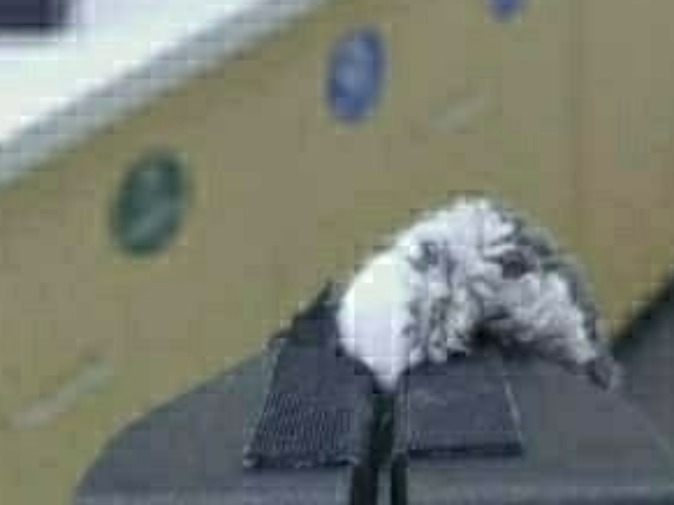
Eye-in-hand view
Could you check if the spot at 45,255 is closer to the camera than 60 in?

Yes

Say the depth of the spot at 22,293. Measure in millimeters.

Approximately 1175 mm

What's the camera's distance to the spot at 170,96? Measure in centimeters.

Approximately 125.0 cm

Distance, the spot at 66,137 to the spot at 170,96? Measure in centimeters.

Approximately 13.7 cm

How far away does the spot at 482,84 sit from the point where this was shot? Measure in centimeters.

Approximately 165.9 cm

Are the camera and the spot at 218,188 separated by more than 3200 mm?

No

